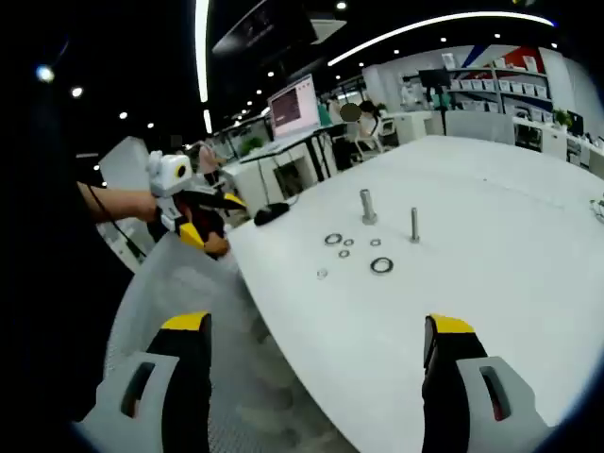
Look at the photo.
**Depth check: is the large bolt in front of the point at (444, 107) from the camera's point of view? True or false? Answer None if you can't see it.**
true

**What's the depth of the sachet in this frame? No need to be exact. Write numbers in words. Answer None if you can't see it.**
None

